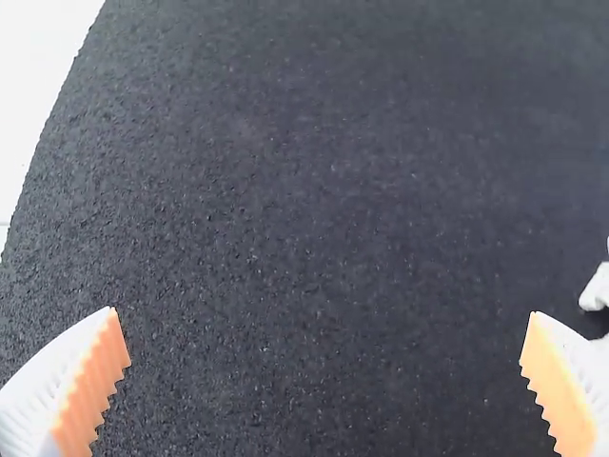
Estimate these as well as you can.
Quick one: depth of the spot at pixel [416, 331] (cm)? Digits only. 21.4
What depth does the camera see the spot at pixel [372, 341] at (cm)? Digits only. 21.0
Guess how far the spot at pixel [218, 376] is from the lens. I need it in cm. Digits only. 19.5
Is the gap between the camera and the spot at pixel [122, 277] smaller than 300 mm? yes
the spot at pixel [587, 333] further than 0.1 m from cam yes
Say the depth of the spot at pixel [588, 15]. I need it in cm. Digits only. 41.4
